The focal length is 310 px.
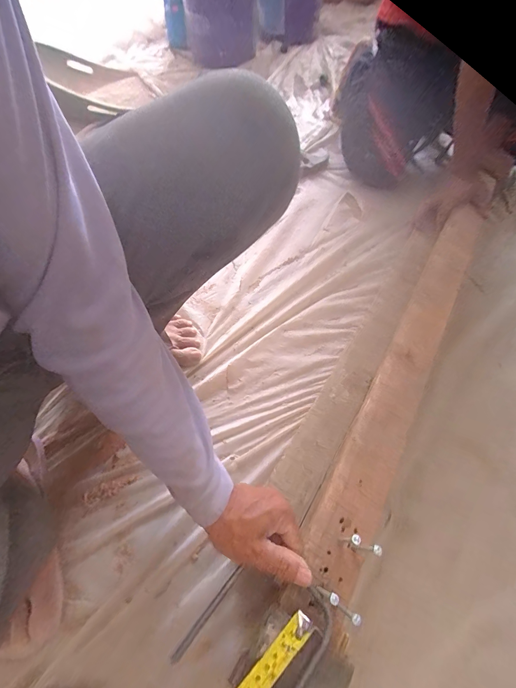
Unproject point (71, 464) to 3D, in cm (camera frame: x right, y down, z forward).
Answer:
(-26.7, 17.2, 44.8)

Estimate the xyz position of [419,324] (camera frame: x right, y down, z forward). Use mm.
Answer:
(244, -29, 474)

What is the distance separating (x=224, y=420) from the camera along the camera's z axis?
48.3 cm

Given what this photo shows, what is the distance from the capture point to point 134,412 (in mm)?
273

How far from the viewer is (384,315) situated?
1.763 ft

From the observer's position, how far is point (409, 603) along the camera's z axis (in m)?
0.364

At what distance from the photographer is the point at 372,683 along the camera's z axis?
0.323m

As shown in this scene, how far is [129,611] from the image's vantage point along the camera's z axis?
1.186 feet

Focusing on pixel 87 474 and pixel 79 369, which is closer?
pixel 79 369

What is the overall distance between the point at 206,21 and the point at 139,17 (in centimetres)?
40.1

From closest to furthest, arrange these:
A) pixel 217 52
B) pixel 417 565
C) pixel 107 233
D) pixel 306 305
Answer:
pixel 107 233 < pixel 417 565 < pixel 306 305 < pixel 217 52

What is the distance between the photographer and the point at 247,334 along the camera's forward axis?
21.87 inches

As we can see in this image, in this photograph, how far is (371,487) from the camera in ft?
1.172

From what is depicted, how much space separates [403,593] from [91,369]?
1.392 feet

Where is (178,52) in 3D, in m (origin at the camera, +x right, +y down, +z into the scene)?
(-0.293, -1.074, 1.155)

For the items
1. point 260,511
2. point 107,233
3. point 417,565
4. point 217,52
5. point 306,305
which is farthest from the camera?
point 217,52

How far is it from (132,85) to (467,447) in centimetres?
141.1

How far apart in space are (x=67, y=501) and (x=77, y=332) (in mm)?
316

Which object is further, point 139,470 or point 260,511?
point 139,470

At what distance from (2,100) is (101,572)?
465mm

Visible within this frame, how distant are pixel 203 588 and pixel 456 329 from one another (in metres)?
0.550

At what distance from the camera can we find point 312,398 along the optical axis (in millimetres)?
498

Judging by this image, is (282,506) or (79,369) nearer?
(79,369)
